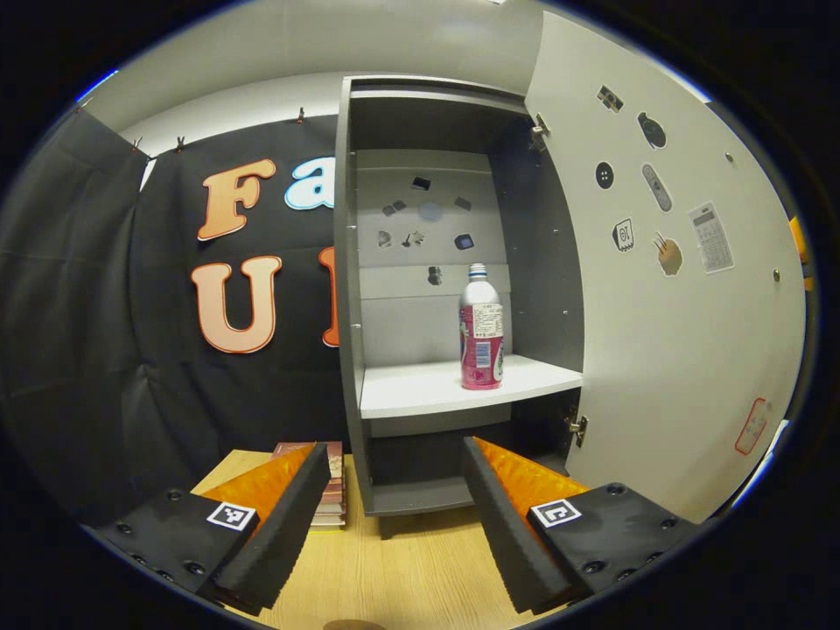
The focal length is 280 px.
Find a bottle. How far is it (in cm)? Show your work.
Pixel: (482, 309)
Edge pixels: (459, 327), (502, 325)
Apparent size = √((502 − 459)² + (327 − 325)²) = 43 px
Actual size ≈ 6.2 cm
Depth = focal length × actual size / apparent size = 280 × 6.2 / 43 = 40.4 cm
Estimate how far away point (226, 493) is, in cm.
7.7
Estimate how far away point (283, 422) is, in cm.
78.0
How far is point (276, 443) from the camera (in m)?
0.780
